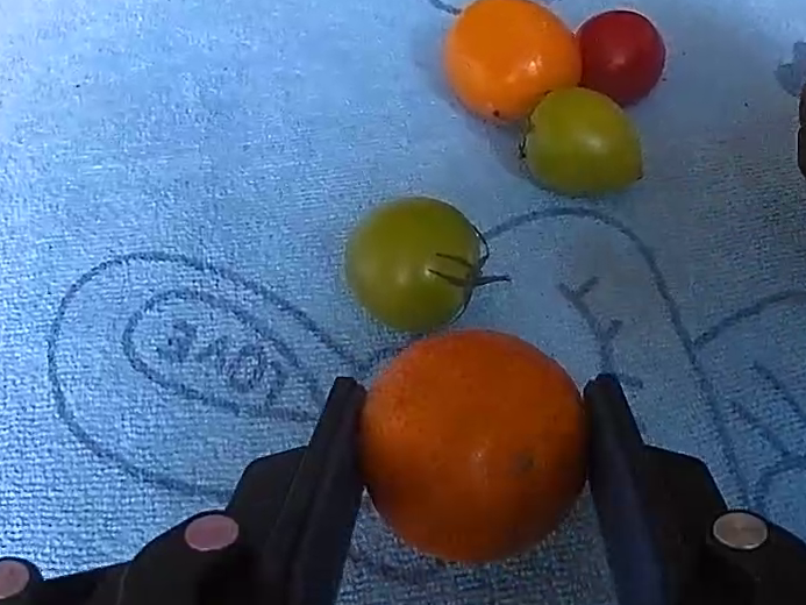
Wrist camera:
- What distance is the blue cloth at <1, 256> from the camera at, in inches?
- approx. 6.5 inches
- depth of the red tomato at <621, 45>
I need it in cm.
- approx. 20.4 centimeters
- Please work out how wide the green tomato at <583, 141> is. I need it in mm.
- approx. 30 millimeters
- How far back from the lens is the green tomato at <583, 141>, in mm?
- approx. 177 millimeters
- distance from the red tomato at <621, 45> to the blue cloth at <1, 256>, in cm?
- approx. 18.7 centimeters
